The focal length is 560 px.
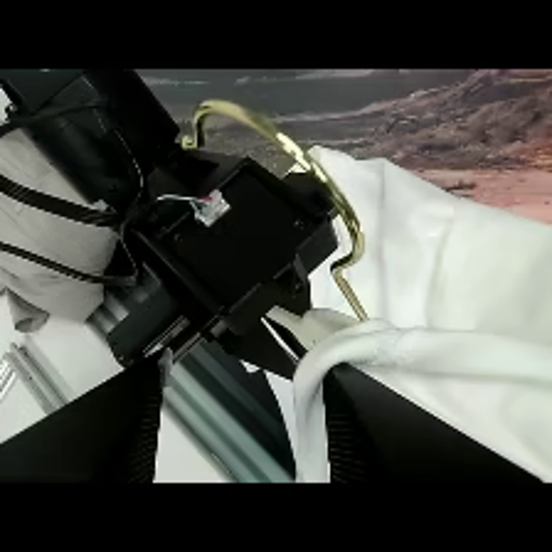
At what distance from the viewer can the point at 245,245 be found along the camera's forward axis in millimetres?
221

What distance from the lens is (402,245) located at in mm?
456

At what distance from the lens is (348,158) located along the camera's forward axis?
1.589ft

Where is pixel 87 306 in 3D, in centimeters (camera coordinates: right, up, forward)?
(-17.7, -0.1, 65.5)

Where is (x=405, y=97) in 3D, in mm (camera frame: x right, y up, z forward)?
(152, 192, 521)

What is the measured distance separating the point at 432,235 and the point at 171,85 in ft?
1.298

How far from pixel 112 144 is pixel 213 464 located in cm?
36.3

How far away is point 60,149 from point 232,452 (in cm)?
34.9

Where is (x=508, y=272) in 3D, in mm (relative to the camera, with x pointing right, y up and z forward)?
(194, 24, 410)

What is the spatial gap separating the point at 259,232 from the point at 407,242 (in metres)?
0.266

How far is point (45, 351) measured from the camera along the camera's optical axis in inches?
27.29

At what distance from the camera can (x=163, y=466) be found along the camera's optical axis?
1.845 ft

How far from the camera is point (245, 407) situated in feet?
1.723

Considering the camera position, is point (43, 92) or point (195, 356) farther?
point (195, 356)

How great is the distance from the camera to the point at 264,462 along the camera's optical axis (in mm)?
504

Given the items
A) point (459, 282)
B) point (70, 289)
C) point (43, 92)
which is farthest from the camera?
point (70, 289)

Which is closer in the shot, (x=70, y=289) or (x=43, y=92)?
(x=43, y=92)

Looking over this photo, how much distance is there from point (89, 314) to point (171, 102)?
10.67 inches

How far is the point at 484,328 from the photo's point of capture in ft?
1.352

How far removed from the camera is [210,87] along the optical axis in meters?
0.648

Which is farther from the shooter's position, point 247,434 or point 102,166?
point 247,434

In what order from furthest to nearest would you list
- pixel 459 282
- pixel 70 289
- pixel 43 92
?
pixel 70 289, pixel 459 282, pixel 43 92

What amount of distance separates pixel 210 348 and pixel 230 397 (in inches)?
2.16
